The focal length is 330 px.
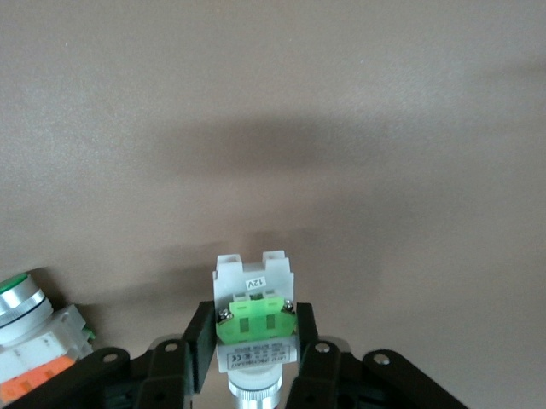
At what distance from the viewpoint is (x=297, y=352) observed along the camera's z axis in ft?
0.484

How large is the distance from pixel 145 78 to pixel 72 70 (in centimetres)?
3.4

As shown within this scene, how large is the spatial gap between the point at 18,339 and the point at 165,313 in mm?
70

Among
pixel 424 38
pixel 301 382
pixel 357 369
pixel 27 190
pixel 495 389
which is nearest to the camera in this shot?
pixel 301 382

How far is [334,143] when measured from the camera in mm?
198

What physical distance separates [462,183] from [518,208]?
0.176ft

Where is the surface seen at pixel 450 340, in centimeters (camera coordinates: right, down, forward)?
(13.2, 10.0, 24.9)

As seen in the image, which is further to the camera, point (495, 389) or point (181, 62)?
point (495, 389)

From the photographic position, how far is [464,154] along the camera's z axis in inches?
8.64

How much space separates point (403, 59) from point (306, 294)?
6.18 inches

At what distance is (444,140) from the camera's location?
0.214m

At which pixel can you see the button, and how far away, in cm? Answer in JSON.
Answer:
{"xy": [254, 294], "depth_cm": 15.0}

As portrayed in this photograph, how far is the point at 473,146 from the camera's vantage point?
0.220 meters

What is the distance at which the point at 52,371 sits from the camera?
0.532 feet

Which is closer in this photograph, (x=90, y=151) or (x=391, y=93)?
(x=90, y=151)

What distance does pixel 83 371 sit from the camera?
10.1cm

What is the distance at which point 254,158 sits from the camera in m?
0.190

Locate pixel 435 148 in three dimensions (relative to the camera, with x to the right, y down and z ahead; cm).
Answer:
(10.4, -3.9, 21.4)

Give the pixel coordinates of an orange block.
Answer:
[36,378]
